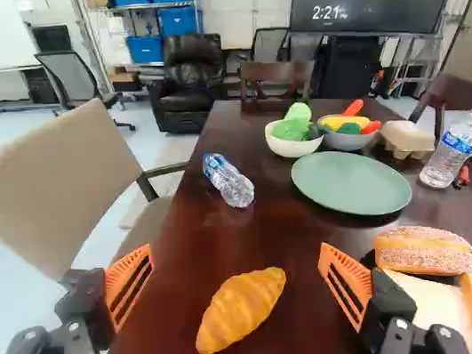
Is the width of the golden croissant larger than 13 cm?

No.

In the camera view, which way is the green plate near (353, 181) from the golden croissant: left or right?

Right.

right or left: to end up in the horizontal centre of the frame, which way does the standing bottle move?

Left.

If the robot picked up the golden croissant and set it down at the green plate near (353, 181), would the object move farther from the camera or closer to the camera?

Farther.

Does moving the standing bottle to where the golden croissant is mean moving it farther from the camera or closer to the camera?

Closer.

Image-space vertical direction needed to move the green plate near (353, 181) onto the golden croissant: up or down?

Down.

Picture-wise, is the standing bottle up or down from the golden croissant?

Up.

